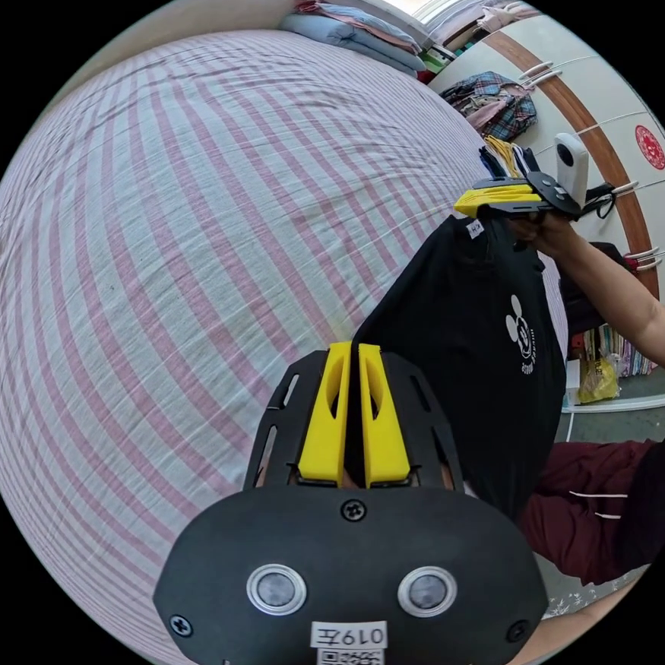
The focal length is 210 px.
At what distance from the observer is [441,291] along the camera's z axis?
8.12 inches

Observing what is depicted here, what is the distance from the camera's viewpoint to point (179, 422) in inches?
4.12

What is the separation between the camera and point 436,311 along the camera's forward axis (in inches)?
7.84

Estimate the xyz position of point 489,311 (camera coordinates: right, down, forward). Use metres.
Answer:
(0.214, -0.032, 0.244)

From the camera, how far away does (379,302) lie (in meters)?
0.183

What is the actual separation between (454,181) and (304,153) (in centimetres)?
28.1

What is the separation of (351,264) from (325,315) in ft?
0.173

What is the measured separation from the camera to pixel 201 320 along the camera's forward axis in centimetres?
12.0

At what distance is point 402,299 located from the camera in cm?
18.7

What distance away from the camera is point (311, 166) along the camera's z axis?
175 mm

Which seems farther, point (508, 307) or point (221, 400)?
point (508, 307)

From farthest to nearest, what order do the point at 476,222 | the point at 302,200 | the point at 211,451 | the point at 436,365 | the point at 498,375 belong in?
the point at 476,222 → the point at 498,375 → the point at 436,365 → the point at 302,200 → the point at 211,451

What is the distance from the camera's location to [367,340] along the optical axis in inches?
6.58

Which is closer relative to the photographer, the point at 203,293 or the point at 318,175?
the point at 203,293

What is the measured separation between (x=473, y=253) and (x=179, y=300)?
0.337 m

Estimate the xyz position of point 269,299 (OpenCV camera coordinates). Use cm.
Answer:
(-4.3, -2.3, 14.3)

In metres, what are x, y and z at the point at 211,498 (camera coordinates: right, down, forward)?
(-0.082, 0.106, 0.101)

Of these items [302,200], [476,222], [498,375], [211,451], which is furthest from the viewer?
[476,222]

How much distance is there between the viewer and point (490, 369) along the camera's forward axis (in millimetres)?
225

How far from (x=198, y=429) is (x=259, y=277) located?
0.106 metres

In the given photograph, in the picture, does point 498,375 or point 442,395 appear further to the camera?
point 498,375

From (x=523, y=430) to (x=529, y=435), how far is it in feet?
0.157

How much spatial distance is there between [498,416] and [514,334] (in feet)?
0.463
